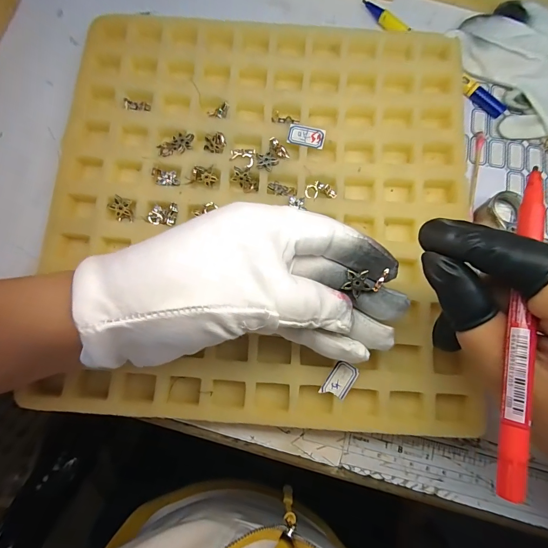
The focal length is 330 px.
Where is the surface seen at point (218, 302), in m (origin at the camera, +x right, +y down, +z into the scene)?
(-0.021, 0.011, 0.126)

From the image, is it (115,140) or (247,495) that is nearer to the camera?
(115,140)

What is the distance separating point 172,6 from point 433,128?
0.224 m

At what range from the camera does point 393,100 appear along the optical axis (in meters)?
0.227

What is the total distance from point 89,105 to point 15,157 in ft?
0.210

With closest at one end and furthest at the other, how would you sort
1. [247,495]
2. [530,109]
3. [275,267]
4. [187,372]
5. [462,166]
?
1. [275,267]
2. [187,372]
3. [462,166]
4. [530,109]
5. [247,495]

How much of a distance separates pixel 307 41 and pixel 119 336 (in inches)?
9.04

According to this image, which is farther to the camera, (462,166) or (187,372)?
(462,166)

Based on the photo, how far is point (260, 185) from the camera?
0.215 m

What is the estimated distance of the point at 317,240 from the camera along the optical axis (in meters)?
0.153

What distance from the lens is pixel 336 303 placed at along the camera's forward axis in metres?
0.160

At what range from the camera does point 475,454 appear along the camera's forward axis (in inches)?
7.94

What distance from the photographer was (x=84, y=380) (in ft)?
0.625

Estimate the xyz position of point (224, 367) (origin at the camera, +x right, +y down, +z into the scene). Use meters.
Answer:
(-0.029, 0.054, 0.193)

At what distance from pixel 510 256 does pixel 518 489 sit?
81 millimetres

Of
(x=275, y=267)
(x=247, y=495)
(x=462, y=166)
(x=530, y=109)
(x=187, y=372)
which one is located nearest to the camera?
(x=275, y=267)

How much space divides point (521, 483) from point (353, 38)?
0.873 feet

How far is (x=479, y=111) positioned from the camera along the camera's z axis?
24.8 cm

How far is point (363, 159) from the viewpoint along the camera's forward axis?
22.1cm

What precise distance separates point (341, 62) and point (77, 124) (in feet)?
0.600

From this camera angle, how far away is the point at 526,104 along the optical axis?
0.789ft

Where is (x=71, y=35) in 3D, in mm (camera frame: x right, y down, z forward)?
(-152, -179, 249)
